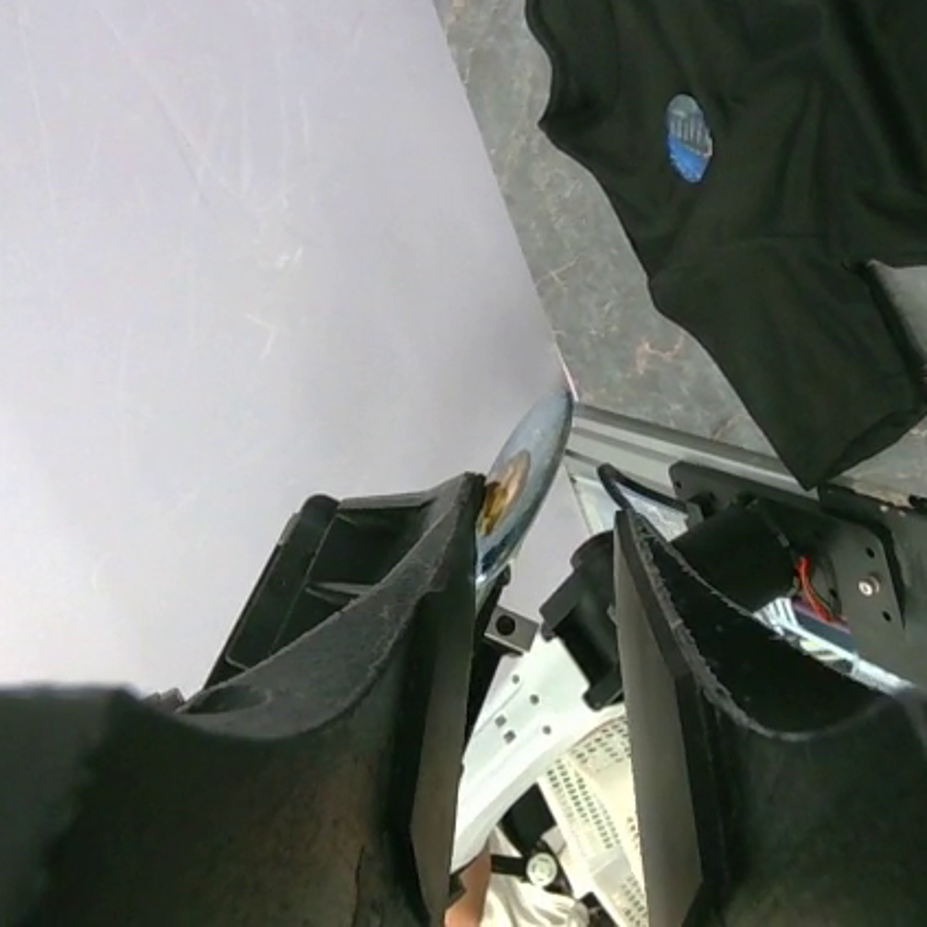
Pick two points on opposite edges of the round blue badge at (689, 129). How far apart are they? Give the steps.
Actual size ≈ 4.1 cm
Opposite edges: (689, 97), (689, 180)
Size in pixels = 180 - 97 = 83 px
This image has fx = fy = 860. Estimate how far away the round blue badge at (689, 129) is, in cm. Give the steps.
Depth = focal length * actual size / size in pixels = 860 * 4.1 / 83 = 42.5 cm
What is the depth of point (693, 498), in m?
0.590
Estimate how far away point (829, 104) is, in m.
0.342
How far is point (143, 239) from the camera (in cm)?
62.8
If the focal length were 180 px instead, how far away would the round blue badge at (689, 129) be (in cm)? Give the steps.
Depth = focal length * actual size / size in pixels = 180 * 4.1 / 83 = 8.9 cm
